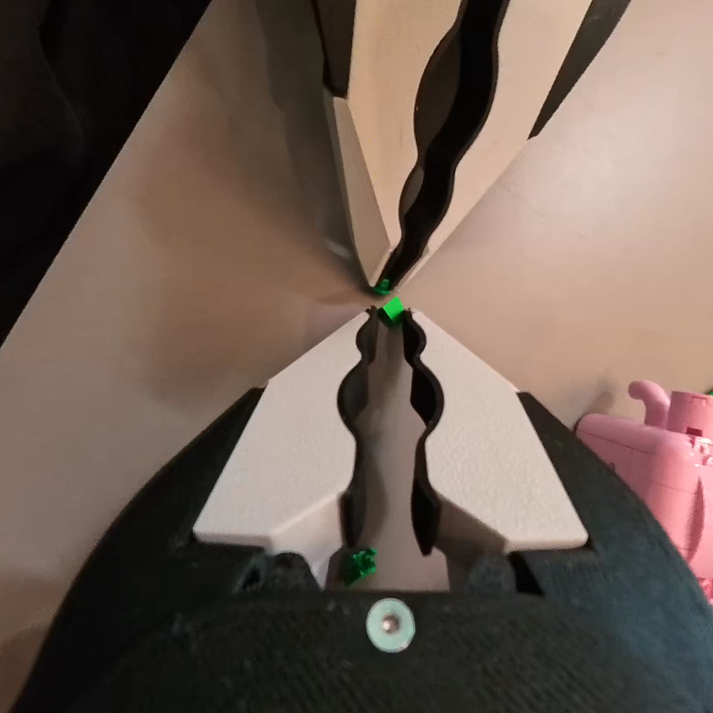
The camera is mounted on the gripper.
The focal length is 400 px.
Weighing the spot at (644, 353) against the spot at (422, 2) for camera distance, the nearer is the spot at (422, 2).
In camera coordinates, the spot at (150, 560) has a depth of 0.064 meters.
The segment joining the spot at (422, 2) and the spot at (648, 339) has a length of 0.148 meters.
Seen from the camera, the spot at (191, 400) lies at a depth of 0.156 meters.
As for the spot at (708, 414) and the spot at (648, 339), the farther away is the spot at (648, 339).
